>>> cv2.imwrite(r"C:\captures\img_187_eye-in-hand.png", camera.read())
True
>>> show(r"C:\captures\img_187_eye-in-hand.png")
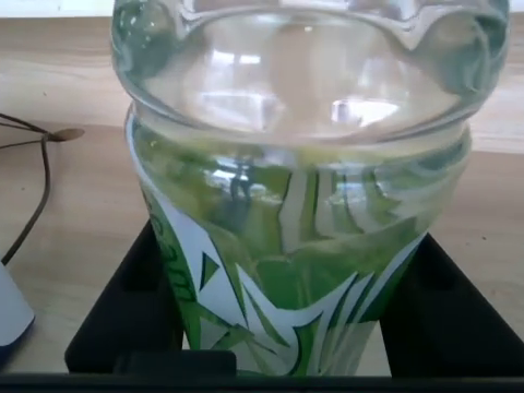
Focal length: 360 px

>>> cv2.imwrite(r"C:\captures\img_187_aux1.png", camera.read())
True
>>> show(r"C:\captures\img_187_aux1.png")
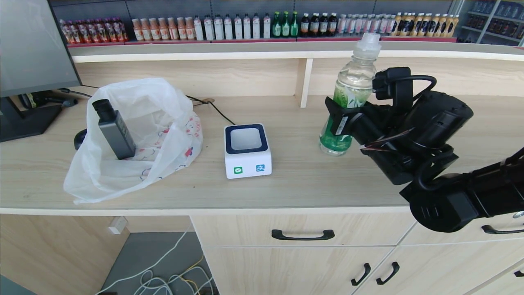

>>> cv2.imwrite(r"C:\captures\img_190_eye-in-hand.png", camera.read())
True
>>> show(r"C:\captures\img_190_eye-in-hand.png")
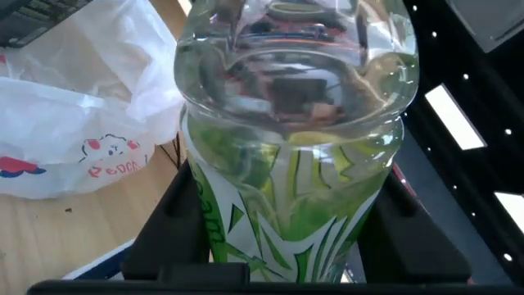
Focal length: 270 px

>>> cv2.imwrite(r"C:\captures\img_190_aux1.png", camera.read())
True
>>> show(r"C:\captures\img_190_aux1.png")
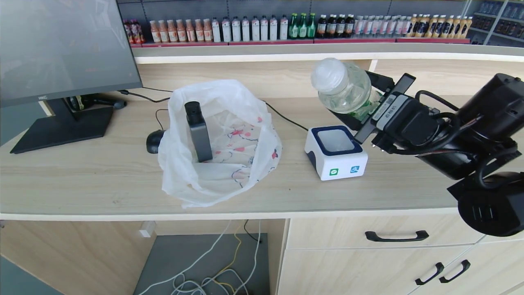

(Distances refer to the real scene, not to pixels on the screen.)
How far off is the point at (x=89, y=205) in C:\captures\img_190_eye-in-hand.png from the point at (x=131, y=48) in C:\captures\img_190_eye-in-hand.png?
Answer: around 23.1 cm
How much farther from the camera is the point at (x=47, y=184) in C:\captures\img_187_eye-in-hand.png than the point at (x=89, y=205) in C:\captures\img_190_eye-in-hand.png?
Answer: 11.1 cm
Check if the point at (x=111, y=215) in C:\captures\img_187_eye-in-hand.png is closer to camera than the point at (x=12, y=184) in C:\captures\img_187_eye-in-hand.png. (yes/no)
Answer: yes
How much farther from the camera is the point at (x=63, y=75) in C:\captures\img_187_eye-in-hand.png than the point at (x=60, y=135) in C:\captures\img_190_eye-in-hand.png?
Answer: 32.6 cm
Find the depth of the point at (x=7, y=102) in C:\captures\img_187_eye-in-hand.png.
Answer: around 54.5 cm
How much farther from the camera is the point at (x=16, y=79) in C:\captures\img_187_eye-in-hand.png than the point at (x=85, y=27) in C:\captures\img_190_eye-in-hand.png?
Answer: 16.2 cm
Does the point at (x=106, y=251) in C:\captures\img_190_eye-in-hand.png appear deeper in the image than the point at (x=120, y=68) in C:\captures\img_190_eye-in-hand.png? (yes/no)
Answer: no
